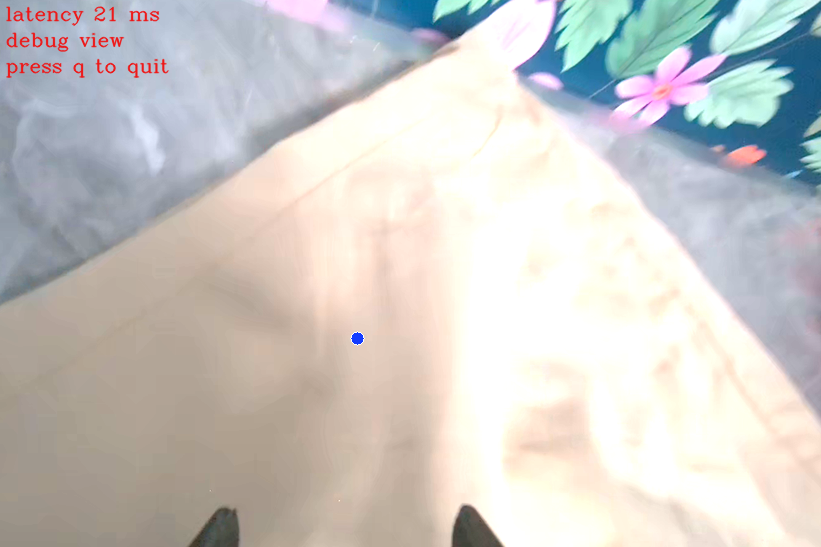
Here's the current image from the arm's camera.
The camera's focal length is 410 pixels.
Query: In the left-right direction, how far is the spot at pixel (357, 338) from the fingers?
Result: 0.005m to the right.
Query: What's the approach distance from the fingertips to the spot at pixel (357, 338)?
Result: 0.074m.
